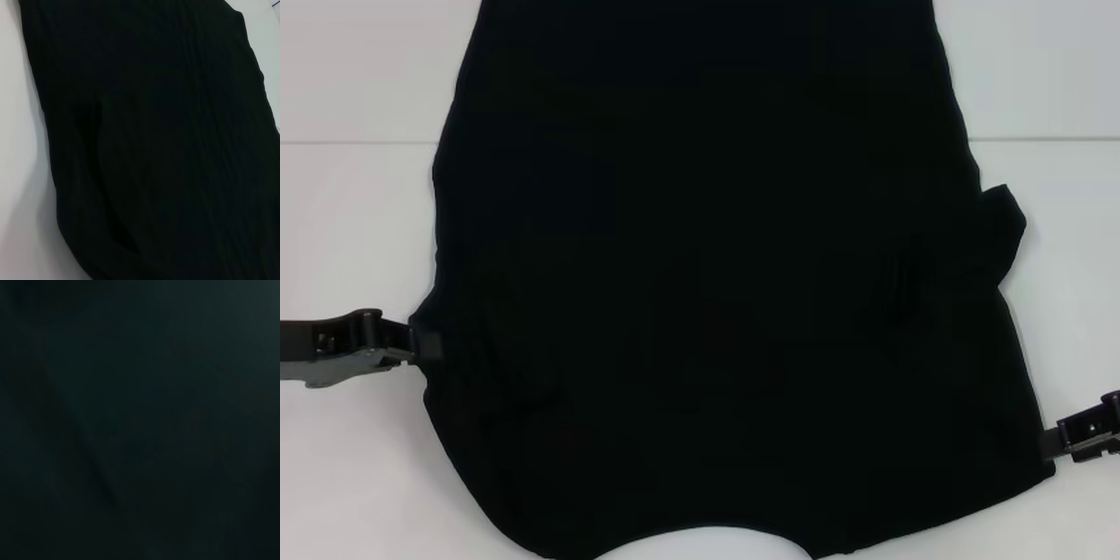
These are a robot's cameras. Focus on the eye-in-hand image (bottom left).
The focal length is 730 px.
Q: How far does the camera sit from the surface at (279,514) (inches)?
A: The surface at (279,514) sits about 8.8 inches away.
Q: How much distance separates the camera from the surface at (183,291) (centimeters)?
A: The surface at (183,291) sits about 24.2 centimeters away.
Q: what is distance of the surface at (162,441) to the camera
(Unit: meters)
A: I'd estimate 0.237 meters.
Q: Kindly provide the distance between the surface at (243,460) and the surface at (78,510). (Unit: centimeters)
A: Best guess: 5.8 centimeters.
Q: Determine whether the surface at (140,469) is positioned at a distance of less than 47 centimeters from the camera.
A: yes
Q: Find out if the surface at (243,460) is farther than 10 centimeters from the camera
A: yes
